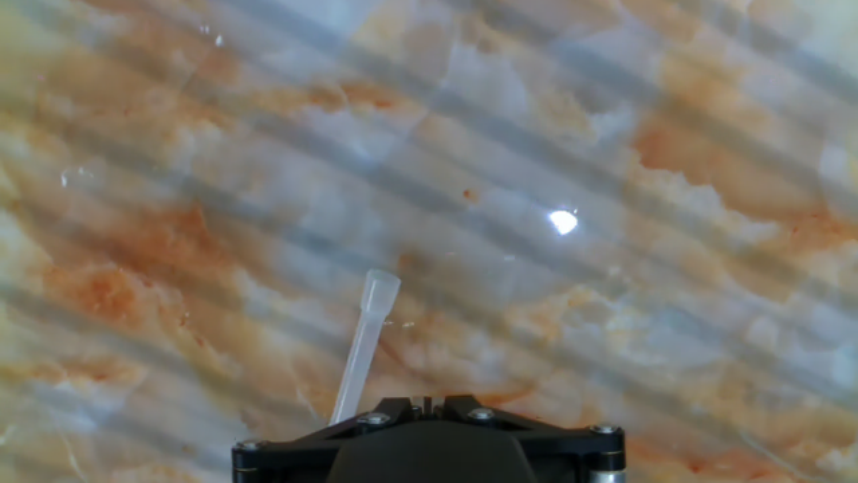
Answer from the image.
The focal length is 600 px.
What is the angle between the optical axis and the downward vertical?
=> 13°.
